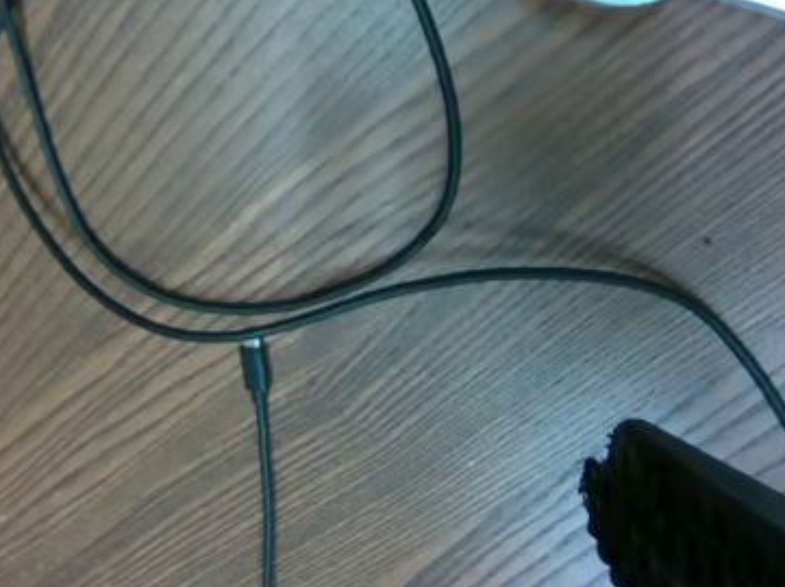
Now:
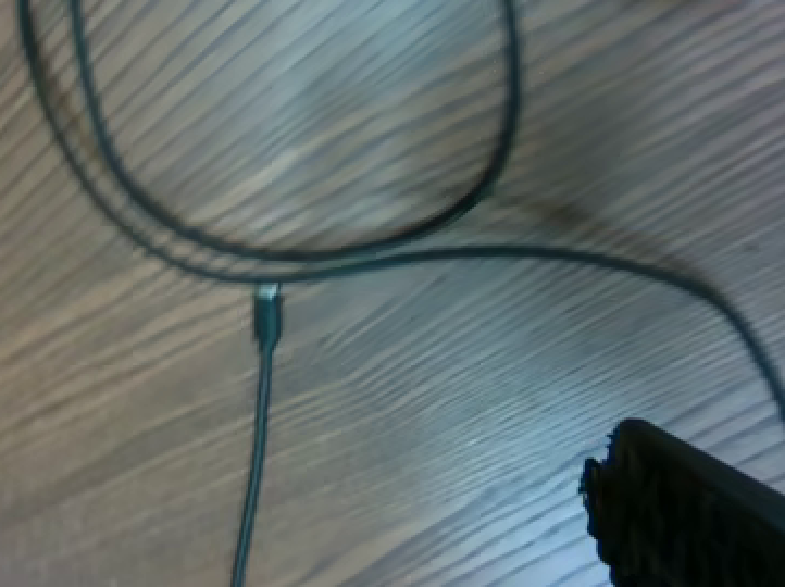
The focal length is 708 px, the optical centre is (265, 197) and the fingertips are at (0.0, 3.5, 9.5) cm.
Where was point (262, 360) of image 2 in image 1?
[257, 409]
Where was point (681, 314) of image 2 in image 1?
[652, 313]
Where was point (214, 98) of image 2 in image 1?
[174, 166]
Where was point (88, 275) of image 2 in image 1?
[82, 347]
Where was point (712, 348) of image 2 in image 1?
[687, 343]
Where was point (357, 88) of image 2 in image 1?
[306, 138]
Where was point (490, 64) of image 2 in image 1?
[427, 98]
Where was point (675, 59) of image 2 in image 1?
[601, 70]
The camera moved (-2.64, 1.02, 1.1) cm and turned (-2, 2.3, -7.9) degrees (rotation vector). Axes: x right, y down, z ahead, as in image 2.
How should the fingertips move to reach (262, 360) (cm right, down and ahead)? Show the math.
Same point in image 1: (257, 409)
Lens distortion: small
Corrected for the turn = (257, 409) rotated by (2, -2.3, 7.9) degrees = (202, 378)
Disparity in x = 202 - 262 = -60 px
Pixels from centre = 202 - 265 = -63 px
Depth = (focal length * move right - pixels from centre * move ahead) / disparity = (708 * (-2.64) - (-63) * 1.1) / (-60) = (-1869.12 - (-69.3)) / (-60) = -1799.82 / (-60) = 30.0 cm
Right of the camera = (x - centre x) * depth / focal length = (262 - 265) * 30.0 / 708 = -0.1 cm
Down from the camera = (y - centre y) * depth / focal length = (360 - 197) * 30.0 / 708 = 6.9 cm
Offset = (right, down, depth) - fingertips = (-0.1, 6.9, 30.0) - (0.0, 3.5, 9.5) = (-0.1, 3.4, 20.5) cm
Between the fingers? no
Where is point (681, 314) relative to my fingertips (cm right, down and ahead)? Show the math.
Same point in image 1: (652, 313)
Lens distortion: small
Corrected for the turn = (652, 313) rotated by (2, -2.3, 7.9) degrees = (596, 334)
Disparity in x = 596 - 681 = -85 px
Pixels from centre = 596 - 265 = 331 px
Depth = (focal length * move right - pixels from centre * move ahead) / disparity = (708 * (-2.64) - 331 * 1.1) / (-85) = (-1869.12 - 364.1) / (-85) = -2233.22 / (-85) = 26.3 cm
Right of the camera: about 15.7 cm
Down from the camera: about 4.4 cm
Offset = (right, down, depth) - fingertips = (15.7, 4.4, 26.3) - (0.0, 3.5, 9.5) = (15.7, 0.9, 16.8) cm
Between the fingers? no
